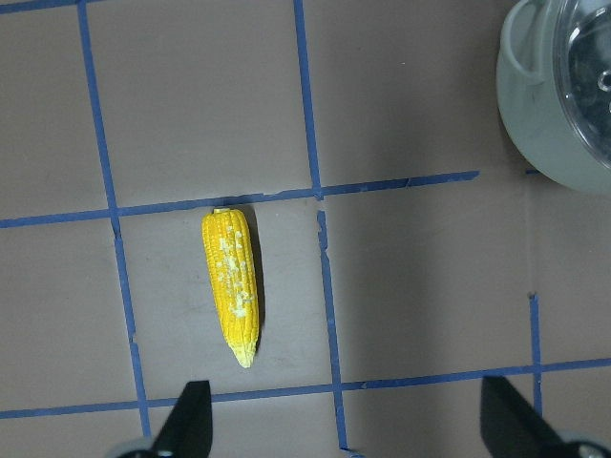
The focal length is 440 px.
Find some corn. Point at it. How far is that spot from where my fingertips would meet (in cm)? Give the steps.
Where the fingertips would meet: at (342, 389), depth ~ 16.0 cm
Corn: at (225, 236), depth ~ 46.7 cm
Ahead = object depth - fingertip depth = 46.7 - 16.0 = 30.7 cm
Right of the fingertips ~ -9.9 cm
Down from the fingertips ~ -5.2 cm
Total distance = sqrt(ahead**2 + right**2 + down**2) = sqrt(30.7**2 + (-9.9)**2 + (-5.2)**2) = 32.7 cm
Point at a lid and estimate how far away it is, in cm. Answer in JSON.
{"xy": [590, 86], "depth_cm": 38.1}
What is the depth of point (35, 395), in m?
0.54
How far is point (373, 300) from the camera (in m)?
0.52
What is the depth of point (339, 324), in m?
0.53
